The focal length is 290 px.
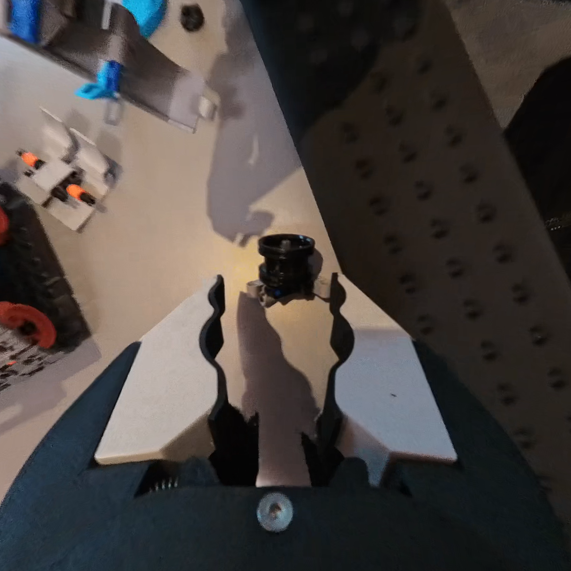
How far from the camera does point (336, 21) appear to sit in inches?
6.80

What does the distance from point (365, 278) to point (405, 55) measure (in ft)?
0.387

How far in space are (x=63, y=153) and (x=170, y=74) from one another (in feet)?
0.363

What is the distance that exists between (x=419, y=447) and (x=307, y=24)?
21.2 cm

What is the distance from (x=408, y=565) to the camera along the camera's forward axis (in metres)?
0.040

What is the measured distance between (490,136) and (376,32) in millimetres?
82

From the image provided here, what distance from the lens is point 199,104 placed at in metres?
0.143

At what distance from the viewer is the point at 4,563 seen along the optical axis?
42 mm

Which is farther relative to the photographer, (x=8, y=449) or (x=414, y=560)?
(x=8, y=449)

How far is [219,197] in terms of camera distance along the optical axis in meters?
0.187

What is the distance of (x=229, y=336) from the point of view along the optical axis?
0.176 m

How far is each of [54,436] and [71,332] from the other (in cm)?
14.9

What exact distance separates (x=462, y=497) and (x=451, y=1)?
247 millimetres

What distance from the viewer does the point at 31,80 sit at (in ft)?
0.693

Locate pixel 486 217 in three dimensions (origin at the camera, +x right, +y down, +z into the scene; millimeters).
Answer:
(99, -32, 151)

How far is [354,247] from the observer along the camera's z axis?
0.514ft

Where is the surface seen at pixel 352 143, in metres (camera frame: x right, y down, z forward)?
(0.035, -0.074, 0.163)

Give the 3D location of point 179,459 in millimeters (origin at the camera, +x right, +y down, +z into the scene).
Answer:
(-23, 39, 61)

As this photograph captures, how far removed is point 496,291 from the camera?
0.146 meters
